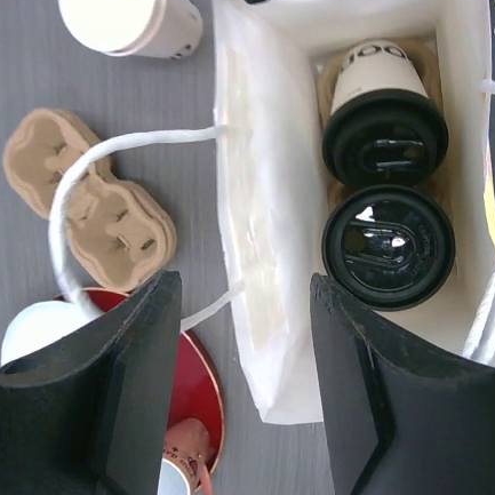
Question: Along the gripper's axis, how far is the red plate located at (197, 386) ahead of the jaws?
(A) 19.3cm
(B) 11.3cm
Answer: B

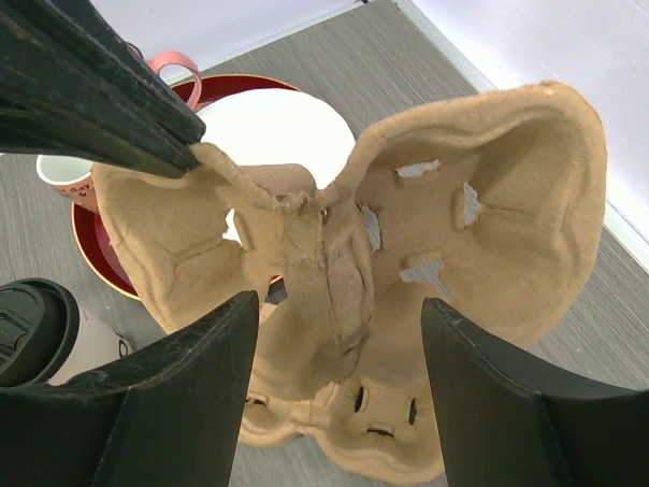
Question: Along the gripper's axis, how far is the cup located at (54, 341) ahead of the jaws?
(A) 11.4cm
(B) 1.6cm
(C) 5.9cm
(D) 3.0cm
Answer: C

